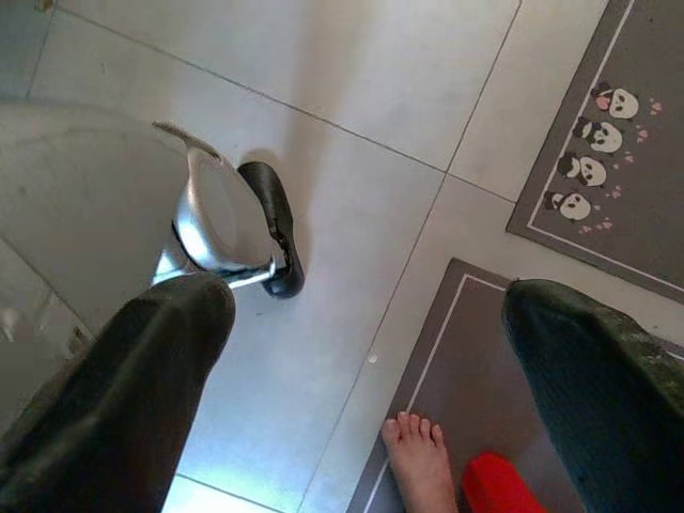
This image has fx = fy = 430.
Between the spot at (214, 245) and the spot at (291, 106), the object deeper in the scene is the spot at (291, 106).
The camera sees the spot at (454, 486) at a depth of sixty-five centimetres.
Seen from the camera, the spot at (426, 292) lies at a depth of sixty-one centimetres.
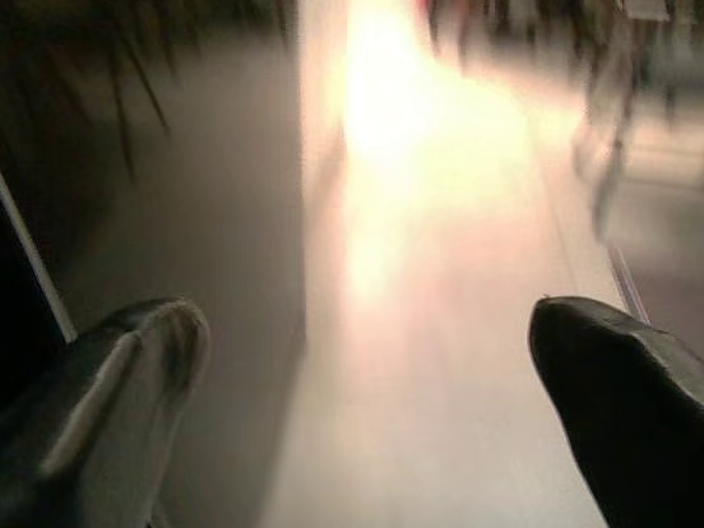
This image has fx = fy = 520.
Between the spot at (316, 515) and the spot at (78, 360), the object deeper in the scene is the spot at (316, 515).
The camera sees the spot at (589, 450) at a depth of eight centimetres.
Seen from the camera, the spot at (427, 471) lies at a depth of eighty-five centimetres.
